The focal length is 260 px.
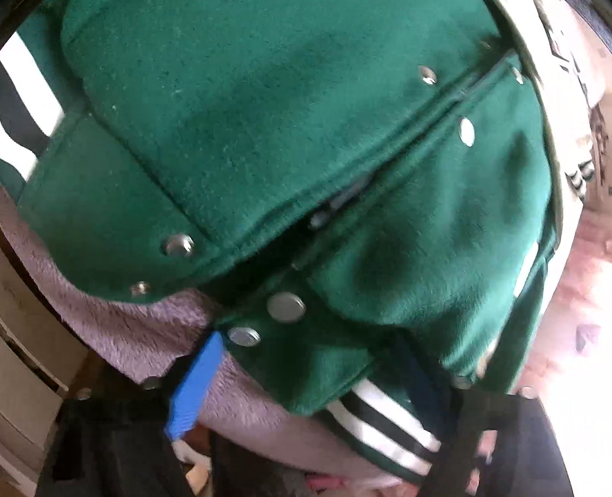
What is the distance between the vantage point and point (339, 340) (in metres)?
0.089

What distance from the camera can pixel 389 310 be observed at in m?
0.083

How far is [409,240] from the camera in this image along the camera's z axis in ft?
0.260

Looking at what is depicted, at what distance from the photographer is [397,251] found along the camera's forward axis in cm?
8.0

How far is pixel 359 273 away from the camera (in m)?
0.085

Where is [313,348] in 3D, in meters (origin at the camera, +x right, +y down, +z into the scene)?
(0.003, 0.037, 0.089)

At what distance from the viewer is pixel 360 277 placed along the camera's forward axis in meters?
0.085

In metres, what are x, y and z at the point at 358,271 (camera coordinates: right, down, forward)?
(0.018, 0.008, 0.085)

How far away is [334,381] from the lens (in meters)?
0.090

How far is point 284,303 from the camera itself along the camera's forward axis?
8.4cm

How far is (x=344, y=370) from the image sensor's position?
90mm
